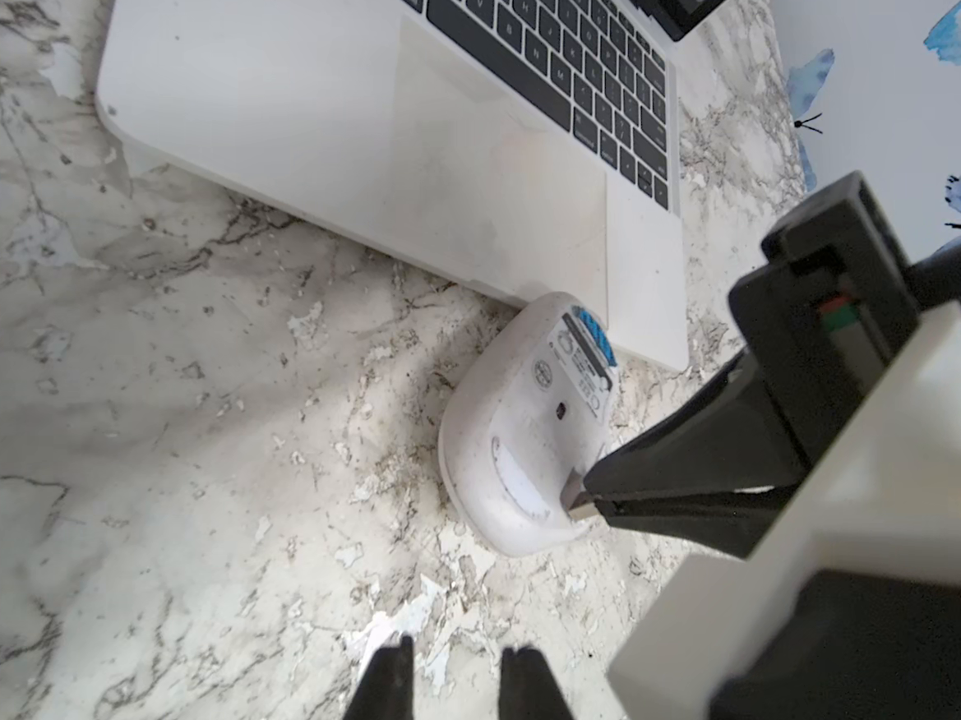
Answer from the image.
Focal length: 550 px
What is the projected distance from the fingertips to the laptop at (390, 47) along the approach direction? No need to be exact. 17 centimeters
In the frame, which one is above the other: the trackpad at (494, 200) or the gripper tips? the trackpad at (494, 200)
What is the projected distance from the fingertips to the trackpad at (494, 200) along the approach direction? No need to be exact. 18 centimeters
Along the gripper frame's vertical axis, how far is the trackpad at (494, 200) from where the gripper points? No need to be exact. 4 centimeters up
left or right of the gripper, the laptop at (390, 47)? left
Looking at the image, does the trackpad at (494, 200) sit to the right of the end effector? yep
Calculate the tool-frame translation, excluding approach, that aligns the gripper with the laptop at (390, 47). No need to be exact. 2 centimeters left, 9 centimeters up
